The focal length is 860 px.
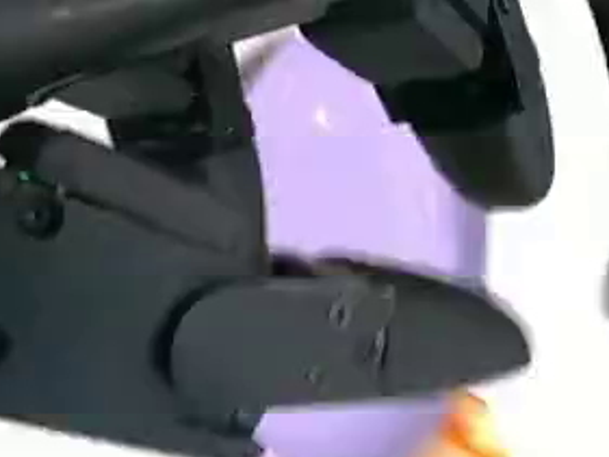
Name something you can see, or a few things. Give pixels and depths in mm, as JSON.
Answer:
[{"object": "plate", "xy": [339, 152], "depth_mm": 374}]

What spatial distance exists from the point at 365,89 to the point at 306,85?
43 mm

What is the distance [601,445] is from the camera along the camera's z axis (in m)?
0.679

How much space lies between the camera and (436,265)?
1.423 ft

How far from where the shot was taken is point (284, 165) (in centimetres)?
34.6

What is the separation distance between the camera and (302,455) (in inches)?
13.46

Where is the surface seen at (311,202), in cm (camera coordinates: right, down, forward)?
(0.3, -1.1, 36.0)

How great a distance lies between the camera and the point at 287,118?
343 millimetres

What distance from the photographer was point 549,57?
551 mm

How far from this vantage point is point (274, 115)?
1.104 ft

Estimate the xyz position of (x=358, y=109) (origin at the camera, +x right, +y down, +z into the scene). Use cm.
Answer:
(2.4, -5.4, 38.2)

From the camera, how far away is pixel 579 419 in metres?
0.640
